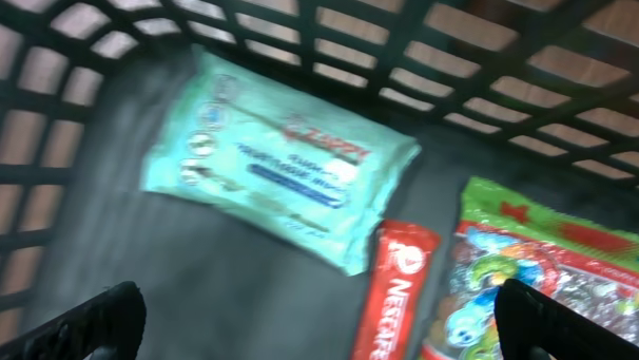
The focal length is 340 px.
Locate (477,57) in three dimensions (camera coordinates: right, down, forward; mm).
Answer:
(54, -42, 117)

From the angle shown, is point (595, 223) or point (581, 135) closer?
point (581, 135)

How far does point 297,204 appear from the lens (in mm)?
172

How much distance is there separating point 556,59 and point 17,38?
199mm

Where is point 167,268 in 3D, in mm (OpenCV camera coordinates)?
(-90, 52, 202)

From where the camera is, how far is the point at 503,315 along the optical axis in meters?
0.087

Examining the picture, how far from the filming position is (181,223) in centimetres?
20.2

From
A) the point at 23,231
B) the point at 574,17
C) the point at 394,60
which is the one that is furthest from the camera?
the point at 23,231

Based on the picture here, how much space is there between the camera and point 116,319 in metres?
0.080

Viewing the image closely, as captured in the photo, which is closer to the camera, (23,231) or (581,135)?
(581,135)

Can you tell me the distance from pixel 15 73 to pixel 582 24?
203mm

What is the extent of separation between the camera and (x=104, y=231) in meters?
0.202

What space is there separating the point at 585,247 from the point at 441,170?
0.266ft

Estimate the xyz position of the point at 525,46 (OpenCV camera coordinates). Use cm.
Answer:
(6.3, -4.0, 10.2)

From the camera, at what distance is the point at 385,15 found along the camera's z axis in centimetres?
11.2

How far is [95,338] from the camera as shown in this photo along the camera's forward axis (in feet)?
0.239

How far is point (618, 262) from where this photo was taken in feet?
0.554

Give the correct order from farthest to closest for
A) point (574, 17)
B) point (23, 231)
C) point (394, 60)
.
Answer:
point (23, 231)
point (394, 60)
point (574, 17)

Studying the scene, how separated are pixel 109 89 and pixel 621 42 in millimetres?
223

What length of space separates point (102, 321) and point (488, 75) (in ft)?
0.459

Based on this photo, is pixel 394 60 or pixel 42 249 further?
pixel 42 249

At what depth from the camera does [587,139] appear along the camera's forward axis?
0.146 m

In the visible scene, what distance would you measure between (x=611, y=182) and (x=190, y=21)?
232 millimetres
